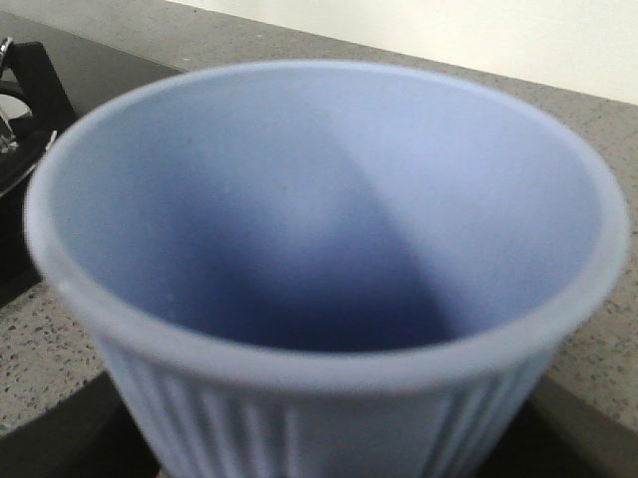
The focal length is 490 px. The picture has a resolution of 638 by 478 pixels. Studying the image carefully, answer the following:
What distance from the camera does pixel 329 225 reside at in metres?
0.119

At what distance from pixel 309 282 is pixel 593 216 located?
7.3 cm

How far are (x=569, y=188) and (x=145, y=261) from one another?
77 mm

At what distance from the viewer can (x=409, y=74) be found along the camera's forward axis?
0.327 feet

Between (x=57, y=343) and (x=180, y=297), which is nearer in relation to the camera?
(x=180, y=297)

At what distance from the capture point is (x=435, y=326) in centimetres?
11.6

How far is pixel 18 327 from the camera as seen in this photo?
0.202 m

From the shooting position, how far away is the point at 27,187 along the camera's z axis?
26.3cm

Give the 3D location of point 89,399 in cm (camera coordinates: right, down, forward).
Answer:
(-3.8, 2.8, 8.0)

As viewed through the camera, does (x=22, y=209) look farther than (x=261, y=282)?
Yes

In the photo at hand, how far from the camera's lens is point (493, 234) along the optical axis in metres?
0.095

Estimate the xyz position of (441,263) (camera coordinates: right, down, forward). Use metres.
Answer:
(0.027, 0.008, 0.110)

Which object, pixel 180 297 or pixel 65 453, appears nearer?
pixel 65 453

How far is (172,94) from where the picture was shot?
0.095m

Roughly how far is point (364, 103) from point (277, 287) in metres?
0.052

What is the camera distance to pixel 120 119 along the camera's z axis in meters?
0.087

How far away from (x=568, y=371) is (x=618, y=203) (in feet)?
0.386

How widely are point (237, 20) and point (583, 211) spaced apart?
0.425 meters

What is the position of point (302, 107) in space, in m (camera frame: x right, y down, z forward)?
(-0.004, -0.027, 0.107)

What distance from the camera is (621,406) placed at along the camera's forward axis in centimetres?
15.5

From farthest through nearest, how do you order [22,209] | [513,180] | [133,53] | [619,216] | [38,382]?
[133,53]
[22,209]
[38,382]
[513,180]
[619,216]

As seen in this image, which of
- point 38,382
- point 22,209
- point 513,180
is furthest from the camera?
point 22,209

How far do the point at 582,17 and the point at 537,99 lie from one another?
0.047 meters
